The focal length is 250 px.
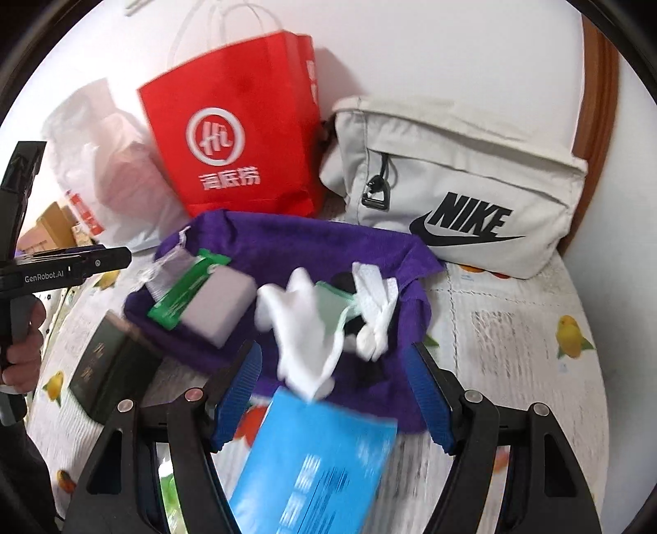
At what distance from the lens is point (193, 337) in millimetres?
243

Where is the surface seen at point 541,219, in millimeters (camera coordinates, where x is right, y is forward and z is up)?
(242, 215, 70)

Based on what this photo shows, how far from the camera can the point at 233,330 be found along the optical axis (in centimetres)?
25.3

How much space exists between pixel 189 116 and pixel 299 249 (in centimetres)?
23.9

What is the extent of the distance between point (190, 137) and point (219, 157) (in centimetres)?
5.5

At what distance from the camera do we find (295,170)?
29.6 centimetres

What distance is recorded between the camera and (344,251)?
0.311 meters

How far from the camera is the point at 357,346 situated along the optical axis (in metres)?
0.214

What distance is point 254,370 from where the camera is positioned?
100mm

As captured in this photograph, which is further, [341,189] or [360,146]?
[341,189]

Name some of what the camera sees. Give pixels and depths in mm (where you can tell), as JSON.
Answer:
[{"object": "dark green box", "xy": [111, 365]}, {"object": "purple cloth", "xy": [287, 242], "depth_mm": 333}, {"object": "grey Nike bag", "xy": [463, 189], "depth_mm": 226}, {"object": "white glove", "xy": [303, 328], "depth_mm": 181}, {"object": "green packet", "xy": [184, 287], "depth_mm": 275}, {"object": "blue pack", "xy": [316, 468], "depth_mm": 122}]

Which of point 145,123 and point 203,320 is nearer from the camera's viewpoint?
point 203,320

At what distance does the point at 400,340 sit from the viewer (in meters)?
0.216

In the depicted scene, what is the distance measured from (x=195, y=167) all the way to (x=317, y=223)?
19.9 cm

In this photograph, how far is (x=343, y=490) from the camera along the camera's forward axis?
0.112m

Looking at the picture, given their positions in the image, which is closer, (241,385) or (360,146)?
(241,385)

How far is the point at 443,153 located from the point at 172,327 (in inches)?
13.73

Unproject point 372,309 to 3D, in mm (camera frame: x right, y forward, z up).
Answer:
(36, 231, -27)
